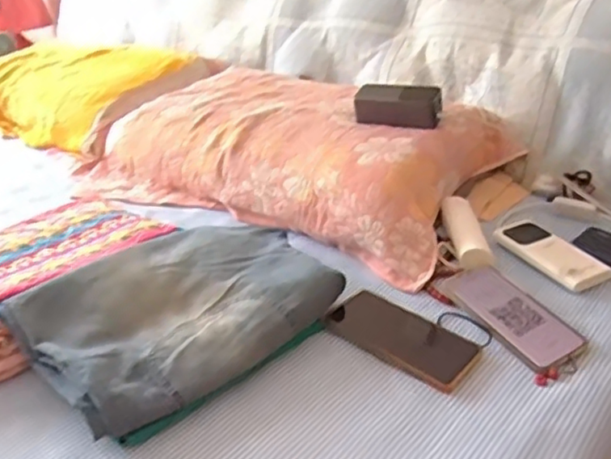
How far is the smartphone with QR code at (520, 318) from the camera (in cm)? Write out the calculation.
Edges: (462, 271), (568, 361)
Real size ≈ 16.0 cm
Size in the image = √((568 − 462)² + (361 − 271)²) = 139 px
Focal length ≈ 620 px
Distance from the camera = focal length × real size ÷ size in the image = 620 × 16.0 ÷ 139 = 71.4 cm
